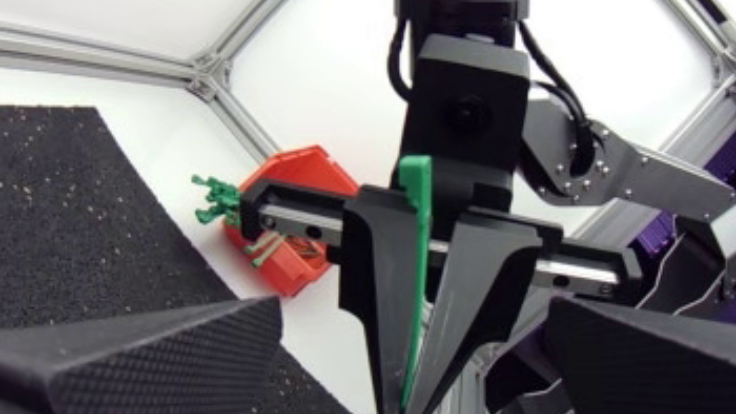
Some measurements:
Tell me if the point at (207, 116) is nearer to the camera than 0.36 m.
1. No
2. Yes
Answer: 1
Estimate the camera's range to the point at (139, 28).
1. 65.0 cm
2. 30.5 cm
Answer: 1
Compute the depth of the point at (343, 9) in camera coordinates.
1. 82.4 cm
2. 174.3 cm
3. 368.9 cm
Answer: 1
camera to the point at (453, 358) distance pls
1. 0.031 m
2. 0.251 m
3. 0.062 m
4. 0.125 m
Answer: 4
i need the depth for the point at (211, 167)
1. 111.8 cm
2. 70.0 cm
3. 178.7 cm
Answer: 2
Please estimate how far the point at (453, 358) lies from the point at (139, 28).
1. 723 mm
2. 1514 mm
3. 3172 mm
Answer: 1
